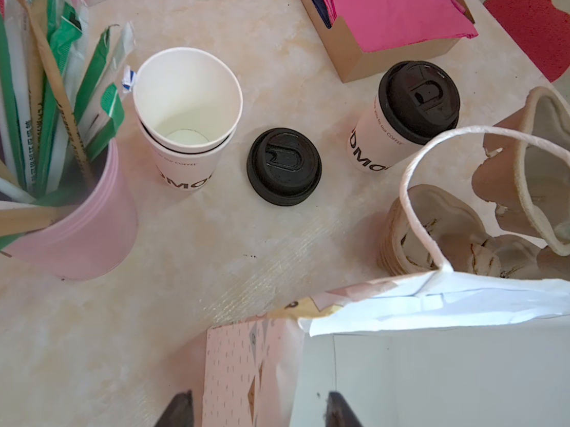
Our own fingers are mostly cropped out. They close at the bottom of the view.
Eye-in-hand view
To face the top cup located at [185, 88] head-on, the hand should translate 63 mm to the left and 39 mm up.
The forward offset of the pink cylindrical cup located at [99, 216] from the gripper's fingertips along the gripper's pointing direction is 151 mm.
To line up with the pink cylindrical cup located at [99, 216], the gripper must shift left.
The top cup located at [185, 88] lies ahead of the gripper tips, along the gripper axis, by 273 mm.
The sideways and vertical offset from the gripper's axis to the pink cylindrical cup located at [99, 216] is 107 mm to the left and 23 mm down.
